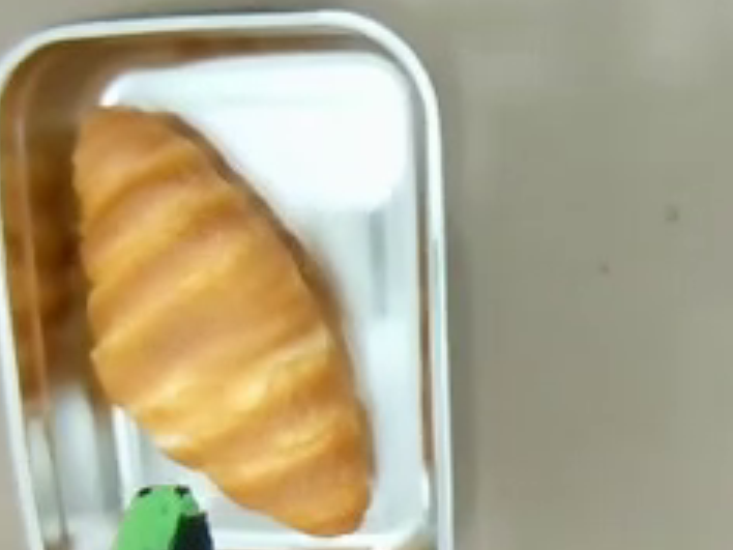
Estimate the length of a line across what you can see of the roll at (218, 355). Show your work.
True size ≈ 12.6 cm
Endpoints: (156, 112), (260, 515)
Size in the image = √((260 - 156)² + (515 - 112)²) = 416 px
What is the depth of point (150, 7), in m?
0.331
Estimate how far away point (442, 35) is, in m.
0.331
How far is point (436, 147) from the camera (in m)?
0.308
